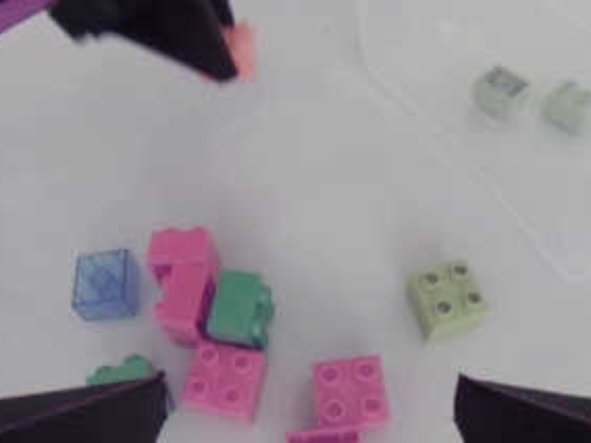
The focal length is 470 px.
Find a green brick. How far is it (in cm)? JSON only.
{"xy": [448, 300], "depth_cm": 21.9}
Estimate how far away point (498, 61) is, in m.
0.208
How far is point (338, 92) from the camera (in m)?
0.331
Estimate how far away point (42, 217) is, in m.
0.285
